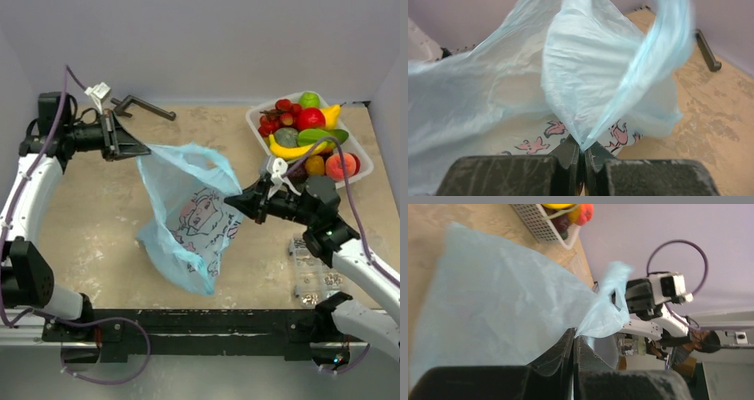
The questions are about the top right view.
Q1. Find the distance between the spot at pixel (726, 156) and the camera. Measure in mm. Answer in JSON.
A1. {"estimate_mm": 351}

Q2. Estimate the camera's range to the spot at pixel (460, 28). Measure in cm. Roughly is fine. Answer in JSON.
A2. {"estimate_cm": 61}

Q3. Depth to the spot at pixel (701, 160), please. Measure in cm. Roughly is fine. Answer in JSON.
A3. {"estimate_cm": 35}

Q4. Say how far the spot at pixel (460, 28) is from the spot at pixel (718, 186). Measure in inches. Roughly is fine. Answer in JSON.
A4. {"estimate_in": 33}

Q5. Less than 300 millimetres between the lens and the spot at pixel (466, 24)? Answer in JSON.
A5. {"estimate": false}

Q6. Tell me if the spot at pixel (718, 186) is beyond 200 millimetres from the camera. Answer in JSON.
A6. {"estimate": true}

